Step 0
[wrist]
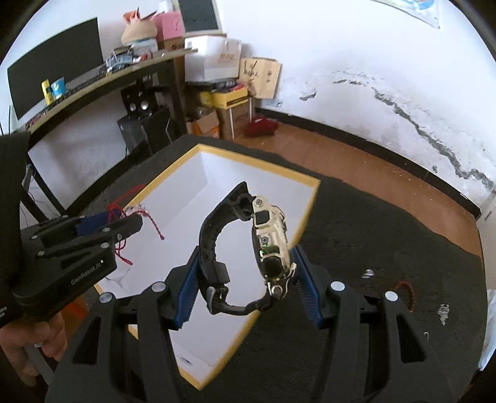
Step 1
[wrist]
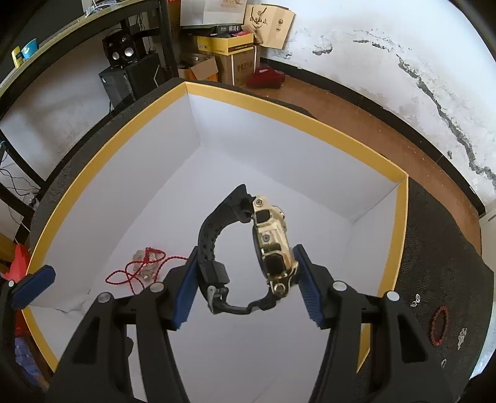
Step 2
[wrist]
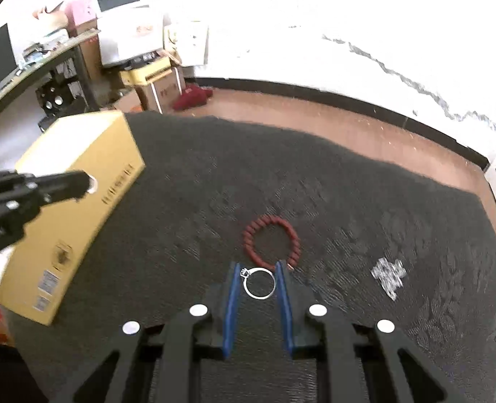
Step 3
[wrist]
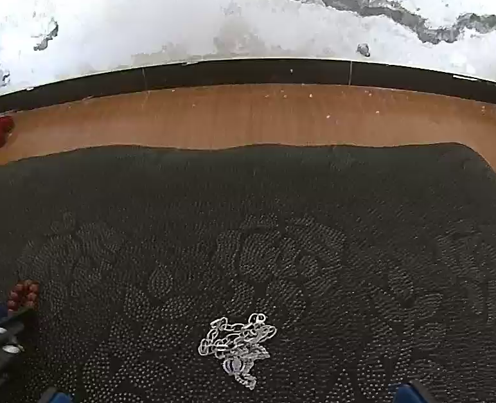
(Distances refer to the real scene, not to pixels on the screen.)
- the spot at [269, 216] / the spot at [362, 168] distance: 11 cm.
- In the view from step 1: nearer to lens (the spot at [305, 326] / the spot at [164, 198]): The spot at [305, 326].
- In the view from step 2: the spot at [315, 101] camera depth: 135 cm.
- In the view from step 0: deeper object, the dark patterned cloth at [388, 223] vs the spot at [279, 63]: The spot at [279, 63].
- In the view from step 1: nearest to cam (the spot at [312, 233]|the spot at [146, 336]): The spot at [146, 336].
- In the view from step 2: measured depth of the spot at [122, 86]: 119 cm.
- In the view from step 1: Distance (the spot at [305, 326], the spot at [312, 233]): 10 cm.
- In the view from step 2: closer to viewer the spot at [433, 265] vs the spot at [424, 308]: The spot at [424, 308].
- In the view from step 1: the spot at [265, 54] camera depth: 117 cm.
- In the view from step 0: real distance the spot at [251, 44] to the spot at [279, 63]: 32 cm.
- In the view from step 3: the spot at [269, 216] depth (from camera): 30 cm.
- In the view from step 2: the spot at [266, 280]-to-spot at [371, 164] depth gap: 10 cm.
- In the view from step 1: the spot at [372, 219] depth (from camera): 16 cm.
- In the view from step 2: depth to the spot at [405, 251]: 22 cm.
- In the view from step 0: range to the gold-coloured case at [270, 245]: 8 cm.
